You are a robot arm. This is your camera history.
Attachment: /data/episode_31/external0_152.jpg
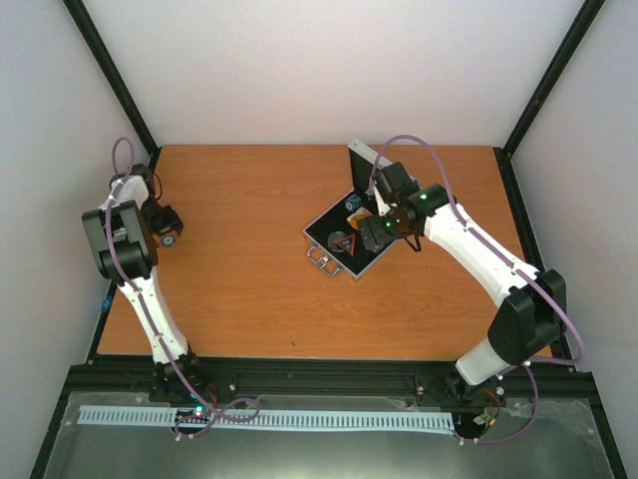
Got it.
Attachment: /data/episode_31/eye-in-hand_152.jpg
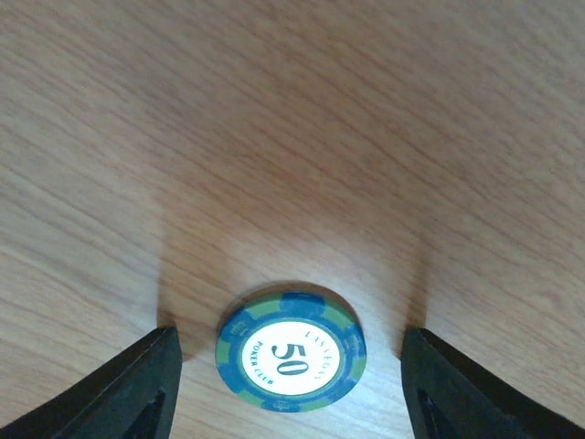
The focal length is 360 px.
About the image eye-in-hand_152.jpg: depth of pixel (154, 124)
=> about 73 millimetres
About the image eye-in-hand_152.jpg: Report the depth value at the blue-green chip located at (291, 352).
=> about 93 millimetres
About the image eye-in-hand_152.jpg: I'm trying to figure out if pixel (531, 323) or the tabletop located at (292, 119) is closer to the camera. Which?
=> the tabletop located at (292, 119)
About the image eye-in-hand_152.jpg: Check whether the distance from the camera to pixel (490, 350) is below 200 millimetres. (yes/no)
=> yes
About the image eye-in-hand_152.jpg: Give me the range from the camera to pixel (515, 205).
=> about 79 millimetres
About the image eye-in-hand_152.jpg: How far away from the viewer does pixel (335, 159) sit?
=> about 75 millimetres
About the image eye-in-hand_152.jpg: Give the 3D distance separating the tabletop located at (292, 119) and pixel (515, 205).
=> about 53 millimetres
